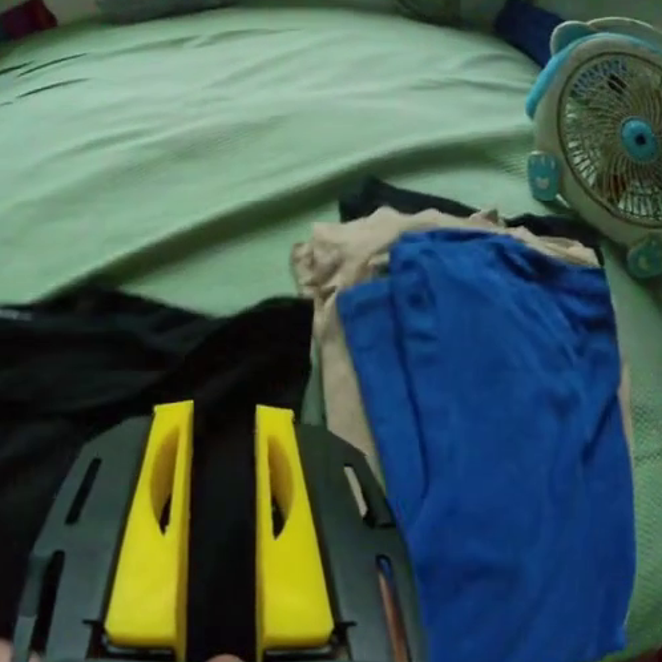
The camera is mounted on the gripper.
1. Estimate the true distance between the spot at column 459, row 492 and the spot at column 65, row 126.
68.2 centimetres.
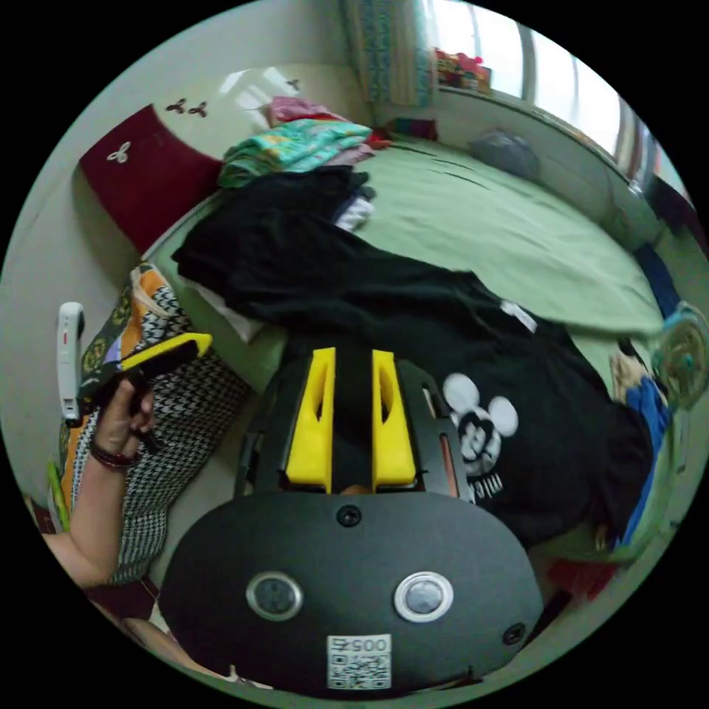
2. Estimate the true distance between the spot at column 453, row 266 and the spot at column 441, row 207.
23.2 centimetres.
